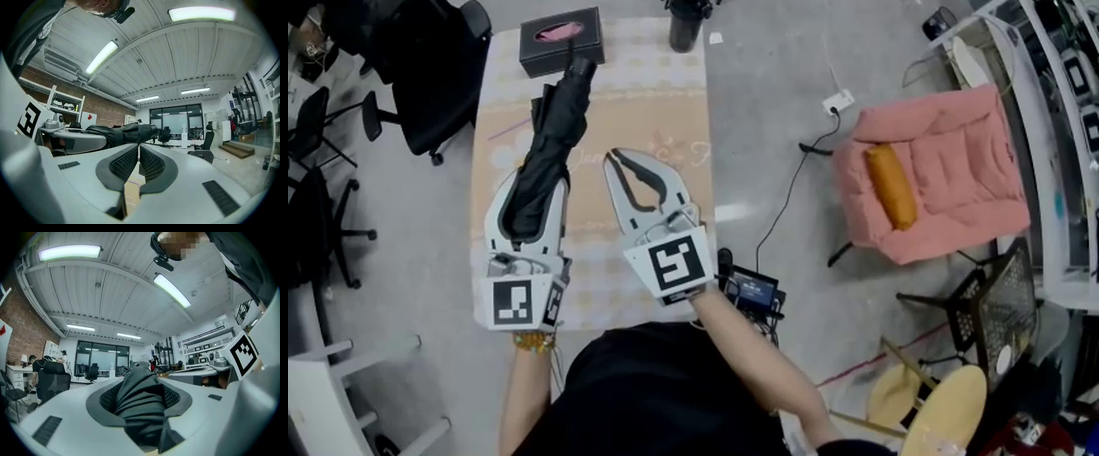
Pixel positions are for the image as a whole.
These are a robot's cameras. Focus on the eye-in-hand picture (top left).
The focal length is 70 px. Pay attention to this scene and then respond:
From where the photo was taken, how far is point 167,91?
3182 mm

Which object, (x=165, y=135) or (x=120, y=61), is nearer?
(x=120, y=61)

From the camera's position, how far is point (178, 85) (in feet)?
7.46

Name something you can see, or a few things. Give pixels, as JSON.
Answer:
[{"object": "umbrella", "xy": [124, 132]}]

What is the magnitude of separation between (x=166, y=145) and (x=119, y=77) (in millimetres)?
4322

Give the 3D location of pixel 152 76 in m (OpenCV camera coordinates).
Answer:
(0.468, -1.266, 2.218)

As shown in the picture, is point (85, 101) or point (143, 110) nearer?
point (85, 101)

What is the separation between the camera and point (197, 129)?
325.1 centimetres

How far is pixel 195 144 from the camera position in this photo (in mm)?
2856

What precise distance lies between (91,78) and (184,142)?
5.24m

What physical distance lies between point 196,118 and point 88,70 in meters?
5.61

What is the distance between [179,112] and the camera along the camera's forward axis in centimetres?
402.5

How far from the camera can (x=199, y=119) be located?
130.24 inches

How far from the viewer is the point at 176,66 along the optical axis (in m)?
1.65

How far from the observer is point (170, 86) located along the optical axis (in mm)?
2451

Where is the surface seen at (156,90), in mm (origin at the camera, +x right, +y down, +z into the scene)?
(745, -904, 2738)

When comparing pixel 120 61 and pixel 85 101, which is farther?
pixel 85 101

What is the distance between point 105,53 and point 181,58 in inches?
74.66
